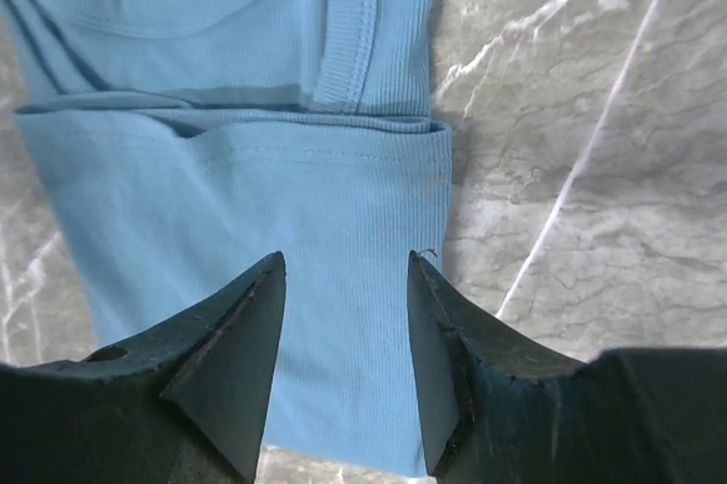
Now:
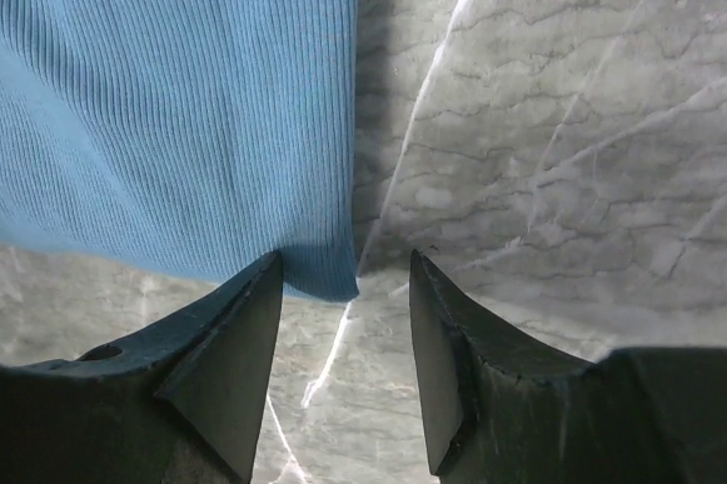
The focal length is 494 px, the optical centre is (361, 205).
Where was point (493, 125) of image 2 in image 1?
hidden
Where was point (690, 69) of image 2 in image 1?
hidden
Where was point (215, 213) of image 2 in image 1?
[344, 422]
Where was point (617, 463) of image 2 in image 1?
on the gripper
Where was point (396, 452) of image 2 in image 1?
out of view
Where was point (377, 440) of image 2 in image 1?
out of view
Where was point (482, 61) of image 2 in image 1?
hidden
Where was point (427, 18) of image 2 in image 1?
hidden
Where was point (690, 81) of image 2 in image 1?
hidden
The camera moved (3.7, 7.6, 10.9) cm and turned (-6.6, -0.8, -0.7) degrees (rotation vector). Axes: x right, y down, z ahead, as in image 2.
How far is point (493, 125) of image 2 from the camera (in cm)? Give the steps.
Match in image 1: hidden, so can't triangulate
Estimated depth ≈ 12.4 cm
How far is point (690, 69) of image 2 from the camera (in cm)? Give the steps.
Match in image 1: hidden, so can't triangulate
Estimated depth ≈ 10.5 cm
